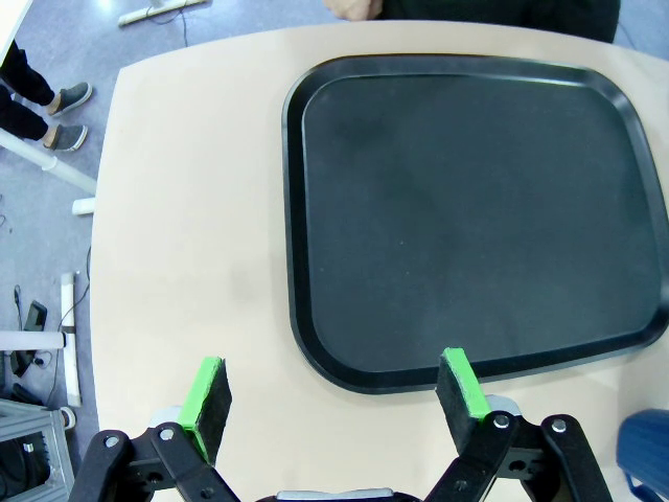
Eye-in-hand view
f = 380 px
the surface at (x=298, y=412) to the surface at (x=64, y=142) straight line	65.2 inches
the surface at (x=324, y=402) to the surface at (x=283, y=21) straight line	60.4 inches
the surface at (x=580, y=15) to the surface at (x=213, y=307) straight line	19.7 inches
measured depth of the surface at (x=580, y=15)	12.1 inches
more distant of the surface at (x=298, y=412) / the surface at (x=283, y=21)	the surface at (x=283, y=21)
the surface at (x=213, y=307) camera distance	10.8 inches
the surface at (x=197, y=140) camera range	11.7 inches
the surface at (x=64, y=142) depth	50.8 inches
